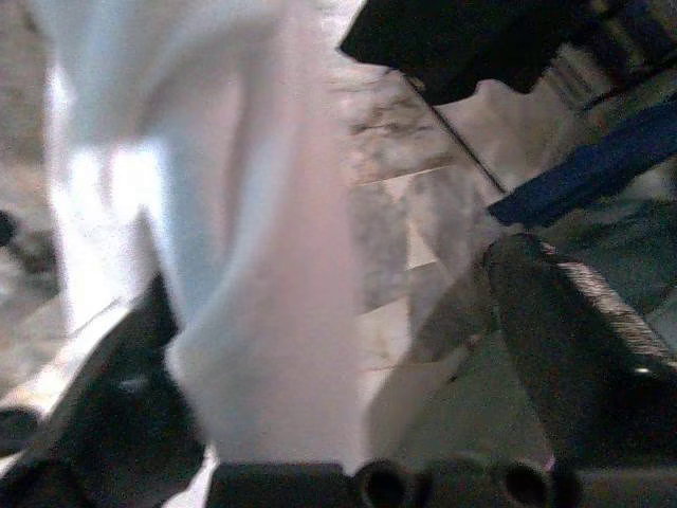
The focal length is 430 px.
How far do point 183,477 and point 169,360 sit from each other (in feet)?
0.059

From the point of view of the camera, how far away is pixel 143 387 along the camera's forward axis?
6.0 cm

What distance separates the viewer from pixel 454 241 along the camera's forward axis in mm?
1074

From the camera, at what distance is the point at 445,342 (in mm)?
968

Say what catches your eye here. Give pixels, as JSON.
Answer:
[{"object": "white cloth", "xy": [243, 264]}]

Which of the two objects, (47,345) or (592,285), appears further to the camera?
(47,345)

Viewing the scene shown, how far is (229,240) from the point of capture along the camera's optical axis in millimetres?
62

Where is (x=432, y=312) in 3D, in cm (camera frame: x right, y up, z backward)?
(21.3, -14.1, -97.9)

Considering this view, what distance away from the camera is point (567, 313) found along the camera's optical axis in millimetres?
69

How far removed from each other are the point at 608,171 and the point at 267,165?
0.743 m

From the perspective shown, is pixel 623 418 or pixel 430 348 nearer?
pixel 623 418

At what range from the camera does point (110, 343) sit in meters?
0.063

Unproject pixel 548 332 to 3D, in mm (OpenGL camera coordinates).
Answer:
(35, -14, -72)

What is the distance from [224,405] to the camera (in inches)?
2.57

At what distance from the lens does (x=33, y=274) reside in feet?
2.214

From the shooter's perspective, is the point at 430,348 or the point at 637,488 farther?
the point at 430,348

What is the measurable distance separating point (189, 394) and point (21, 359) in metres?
0.745
